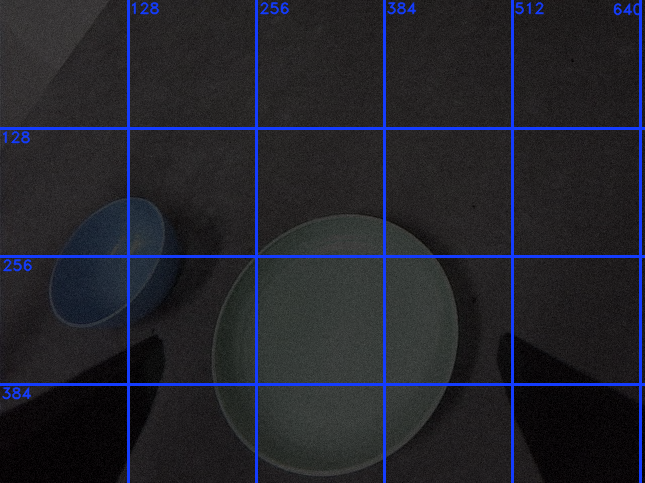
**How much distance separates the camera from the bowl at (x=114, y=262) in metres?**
roughly 0.487 metres

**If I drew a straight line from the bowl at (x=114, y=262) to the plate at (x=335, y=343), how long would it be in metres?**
roughly 0.273 metres

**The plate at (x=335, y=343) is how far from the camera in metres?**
roughly 0.359 metres

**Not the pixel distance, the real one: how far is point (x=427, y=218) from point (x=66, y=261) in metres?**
roughly 0.362 metres

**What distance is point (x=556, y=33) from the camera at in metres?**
roughly 0.423 metres

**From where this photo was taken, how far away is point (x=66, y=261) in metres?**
roughly 0.465 metres

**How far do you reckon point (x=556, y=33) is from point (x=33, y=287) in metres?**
roughly 0.629 metres

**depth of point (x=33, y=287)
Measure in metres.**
roughly 0.544 metres

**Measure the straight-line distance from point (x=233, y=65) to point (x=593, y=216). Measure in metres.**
roughly 0.462 metres

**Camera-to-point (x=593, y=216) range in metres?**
roughly 0.334 metres

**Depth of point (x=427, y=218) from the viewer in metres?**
roughly 0.386 metres

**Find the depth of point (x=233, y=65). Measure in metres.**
roughly 0.594 metres

